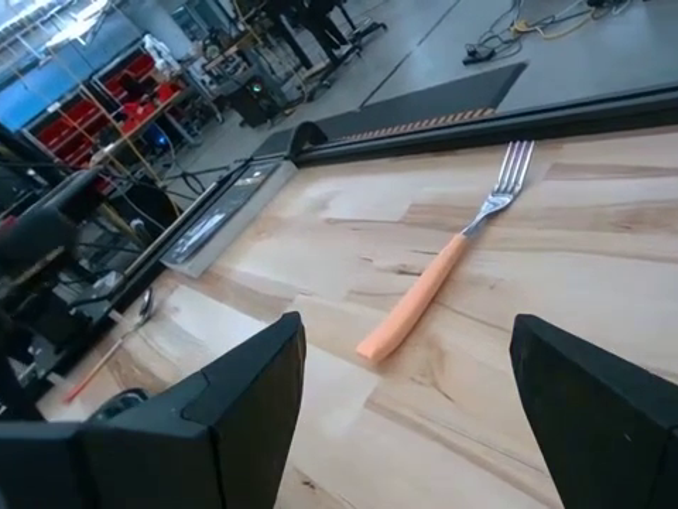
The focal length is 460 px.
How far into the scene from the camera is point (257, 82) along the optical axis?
15.819ft

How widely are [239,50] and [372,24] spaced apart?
1.535 meters

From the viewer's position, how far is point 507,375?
23.1cm

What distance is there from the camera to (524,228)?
300 millimetres

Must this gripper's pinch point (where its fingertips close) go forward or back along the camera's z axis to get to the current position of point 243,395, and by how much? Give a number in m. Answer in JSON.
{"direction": "back", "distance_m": 0.038}

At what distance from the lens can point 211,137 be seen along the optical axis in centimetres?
513.9

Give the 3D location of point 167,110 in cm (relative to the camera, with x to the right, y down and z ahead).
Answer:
(-173.6, -145.8, 478.6)

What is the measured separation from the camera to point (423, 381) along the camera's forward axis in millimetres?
262

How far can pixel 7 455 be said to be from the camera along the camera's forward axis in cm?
3.5

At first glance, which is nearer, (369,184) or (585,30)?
(369,184)

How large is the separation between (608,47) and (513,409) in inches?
104.29

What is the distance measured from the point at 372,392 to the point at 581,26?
3.055 m

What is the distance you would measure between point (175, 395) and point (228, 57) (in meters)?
5.123

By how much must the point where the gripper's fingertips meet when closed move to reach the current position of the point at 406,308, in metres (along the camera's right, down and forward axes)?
(0.026, 0.016, 0.190)

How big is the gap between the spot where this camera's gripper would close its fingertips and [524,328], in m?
0.025

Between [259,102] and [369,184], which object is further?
[259,102]

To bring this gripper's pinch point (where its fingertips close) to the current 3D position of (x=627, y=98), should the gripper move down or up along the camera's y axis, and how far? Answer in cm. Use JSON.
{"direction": "up", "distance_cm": 12.9}

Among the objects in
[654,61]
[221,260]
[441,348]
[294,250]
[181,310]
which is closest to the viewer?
[441,348]

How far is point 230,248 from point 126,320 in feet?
0.629

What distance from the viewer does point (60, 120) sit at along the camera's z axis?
4.450 meters

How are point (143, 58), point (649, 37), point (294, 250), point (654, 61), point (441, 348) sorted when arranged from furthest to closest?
1. point (143, 58)
2. point (649, 37)
3. point (654, 61)
4. point (294, 250)
5. point (441, 348)

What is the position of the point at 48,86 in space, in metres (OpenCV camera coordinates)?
(-2.660, -1.538, 4.383)

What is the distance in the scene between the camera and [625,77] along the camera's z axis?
6.480 feet

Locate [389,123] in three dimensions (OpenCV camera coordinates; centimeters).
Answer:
(36.8, -94.1, 329.1)

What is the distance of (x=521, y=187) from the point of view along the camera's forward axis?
331 mm

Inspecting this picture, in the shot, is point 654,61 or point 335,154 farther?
point 654,61

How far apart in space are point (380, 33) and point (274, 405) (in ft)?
18.880
